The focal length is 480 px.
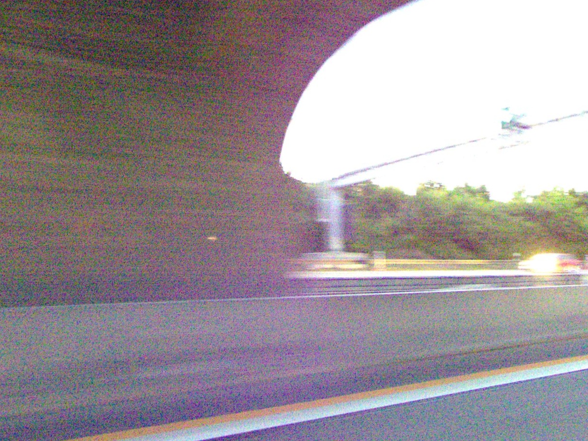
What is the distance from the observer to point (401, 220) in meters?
40.7

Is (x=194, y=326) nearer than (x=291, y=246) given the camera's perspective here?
Yes

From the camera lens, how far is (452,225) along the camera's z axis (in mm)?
43931

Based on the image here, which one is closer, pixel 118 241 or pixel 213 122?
pixel 118 241

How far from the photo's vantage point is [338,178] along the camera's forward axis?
35.5m

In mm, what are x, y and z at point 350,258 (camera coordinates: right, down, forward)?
(4279, 2746, 35360)

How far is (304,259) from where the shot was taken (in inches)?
333

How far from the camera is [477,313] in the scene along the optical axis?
6672 mm

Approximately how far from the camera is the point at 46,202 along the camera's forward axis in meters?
6.88

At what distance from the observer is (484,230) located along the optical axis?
43244 millimetres

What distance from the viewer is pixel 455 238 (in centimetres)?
4377

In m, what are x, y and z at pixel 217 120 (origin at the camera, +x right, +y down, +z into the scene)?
(-1.20, -1.52, 7.85)

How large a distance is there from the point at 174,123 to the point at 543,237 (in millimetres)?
47385

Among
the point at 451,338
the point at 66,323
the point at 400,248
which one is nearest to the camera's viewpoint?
the point at 66,323

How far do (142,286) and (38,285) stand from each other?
133 centimetres

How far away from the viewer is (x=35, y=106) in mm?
6775

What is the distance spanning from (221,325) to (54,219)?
11.1ft

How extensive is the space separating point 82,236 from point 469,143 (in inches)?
811

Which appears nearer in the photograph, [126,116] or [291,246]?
[126,116]

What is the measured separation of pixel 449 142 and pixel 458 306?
19.7m

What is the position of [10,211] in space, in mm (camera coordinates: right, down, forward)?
(-3766, -106, 6707)

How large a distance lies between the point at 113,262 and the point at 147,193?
3.64ft

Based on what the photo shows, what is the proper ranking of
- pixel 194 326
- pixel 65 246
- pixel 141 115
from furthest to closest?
pixel 141 115, pixel 65 246, pixel 194 326
